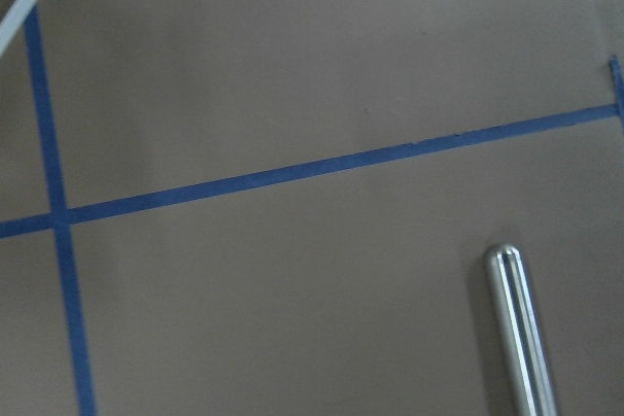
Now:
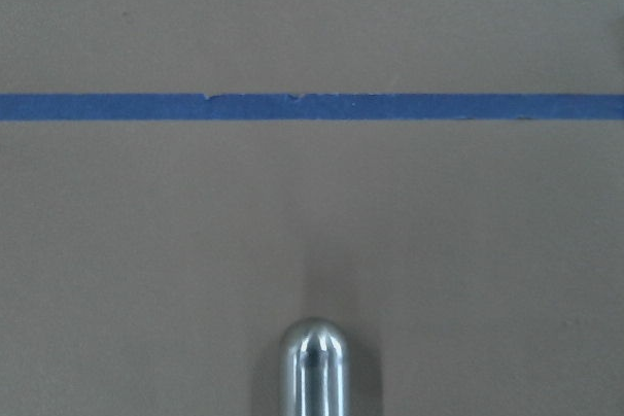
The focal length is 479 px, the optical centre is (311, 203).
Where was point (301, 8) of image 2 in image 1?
[451, 89]
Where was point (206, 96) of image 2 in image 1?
[414, 142]
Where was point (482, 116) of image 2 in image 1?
[550, 127]
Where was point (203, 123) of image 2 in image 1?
[416, 157]
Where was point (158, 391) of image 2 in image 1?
[424, 303]
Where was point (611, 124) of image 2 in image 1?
[611, 119]
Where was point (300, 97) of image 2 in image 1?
[460, 134]
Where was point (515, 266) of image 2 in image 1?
[584, 200]
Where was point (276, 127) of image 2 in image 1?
[452, 152]
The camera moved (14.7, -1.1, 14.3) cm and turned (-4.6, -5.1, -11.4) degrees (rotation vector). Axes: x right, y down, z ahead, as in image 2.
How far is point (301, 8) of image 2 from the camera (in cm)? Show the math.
In image 1: (451, 89)
Lens distortion: small
Corrected for the turn = (451, 89) rotated by (4.6, 5.1, 11.4) degrees = (527, 79)
Shift in x = 527 - 301 = 226 px
Pixels from centre = 527 - 311 = 216 px
Depth = (focal length * move right - pixels from centre * move ahead) / shift = (479 * 14.7 - 216 * 14.3) / 226 = (7041.3 - 3088.8) / 226 = 3952.5 / 226 = 17.5 cm
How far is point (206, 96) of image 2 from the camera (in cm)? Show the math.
In image 1: (414, 142)
Lens distortion: small
Corrected for the turn = (414, 142) rotated by (4.6, 5.1, 11.4) degrees = (475, 127)
Shift in x = 475 - 206 = 269 px
Pixels from centre = 475 - 311 = 164 px
Depth = (focal length * move right - pixels from centre * move ahead) / shift = (479 * 14.7 - 164 * 14.3) / 269 = (7041.3 - 2345.2) / 269 = 4696.1 / 269 = 17.5 cm
